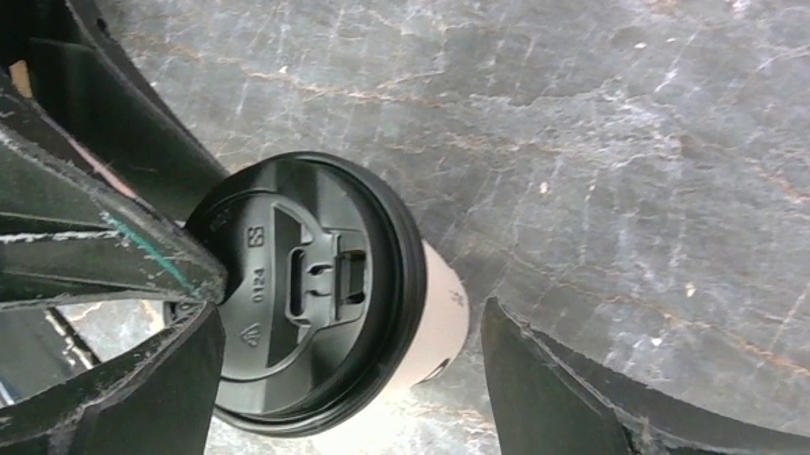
Q: how much further does the gripper need to advance to be level with the black lid @ column 306, row 224
Give it in meters. Return JSON.
A: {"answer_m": 0.035}
Q: Relative to the gripper, how far over to the left or right is the black lid @ column 306, row 224 in meters? Return JSON. Use signs: + is left.
A: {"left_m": 0.014}
